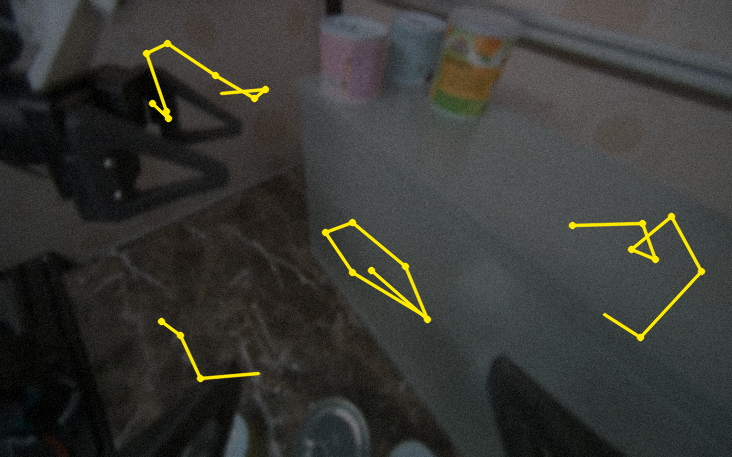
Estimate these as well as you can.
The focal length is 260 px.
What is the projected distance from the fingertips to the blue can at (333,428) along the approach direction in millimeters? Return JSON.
{"result_mm": 107}
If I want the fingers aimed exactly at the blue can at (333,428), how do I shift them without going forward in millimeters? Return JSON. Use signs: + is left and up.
{"left_mm": 37, "up_mm": -246}
